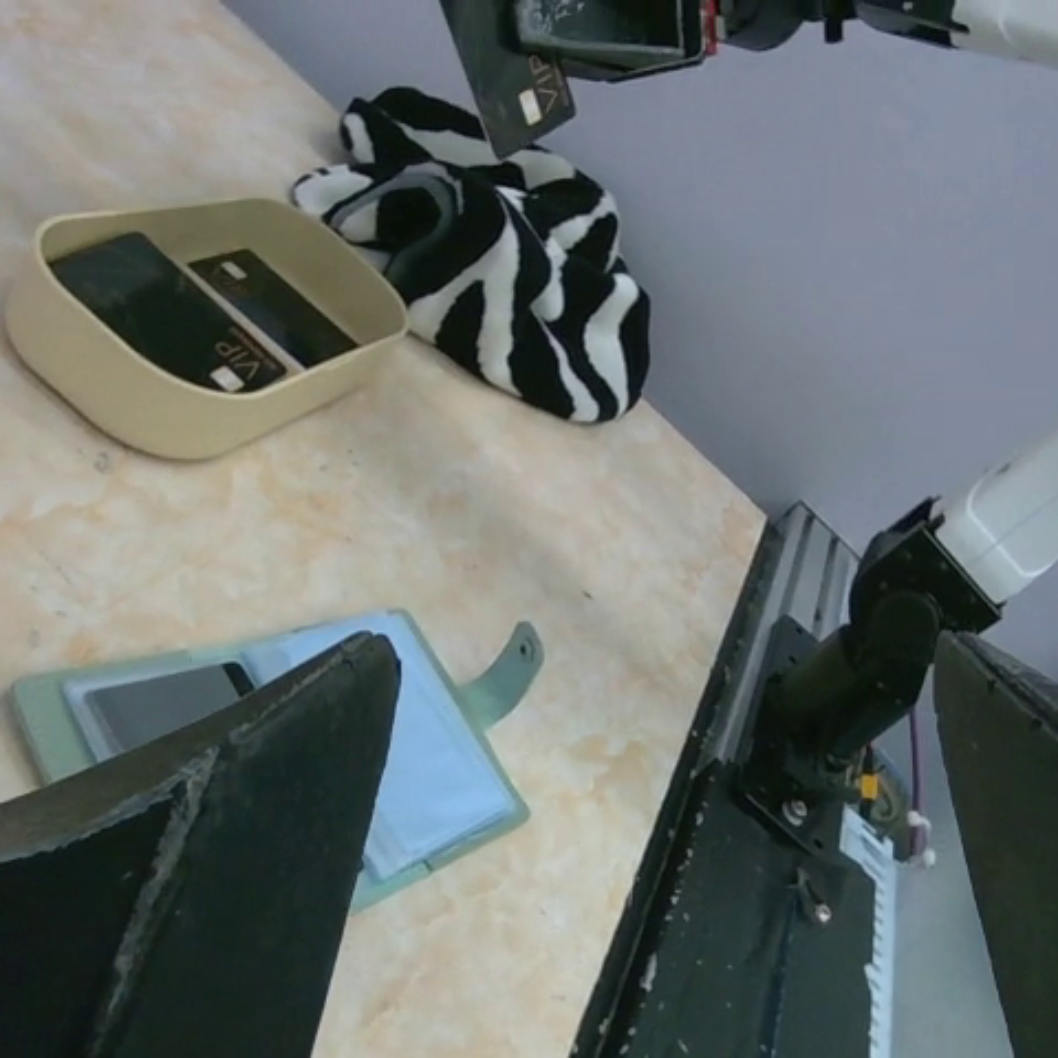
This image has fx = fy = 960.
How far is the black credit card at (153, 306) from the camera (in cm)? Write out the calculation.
Actual size ≈ 8.2 cm
Edges: (89, 248), (248, 391)
Size in the image = sqrt((248 - 89)^2 + (391 - 248)^2) = 214 px
Depth = focal length * actual size / size in the image = 960 * 8.2 / 214 = 36.8 cm
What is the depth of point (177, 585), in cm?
34.1
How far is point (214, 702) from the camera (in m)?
0.310
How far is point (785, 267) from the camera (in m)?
0.787
